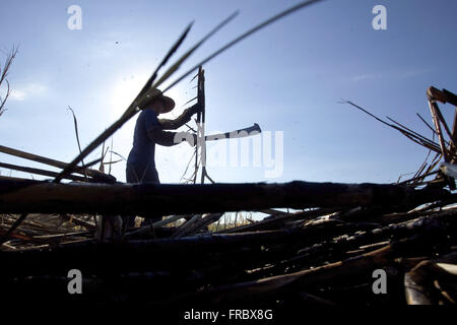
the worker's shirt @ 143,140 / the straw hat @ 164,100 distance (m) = 0.77
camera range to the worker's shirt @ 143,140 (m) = 3.55
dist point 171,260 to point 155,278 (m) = 0.10
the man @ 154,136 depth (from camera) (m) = 3.45
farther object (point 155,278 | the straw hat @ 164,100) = straw hat @ 164,100
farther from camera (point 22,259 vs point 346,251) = point 346,251
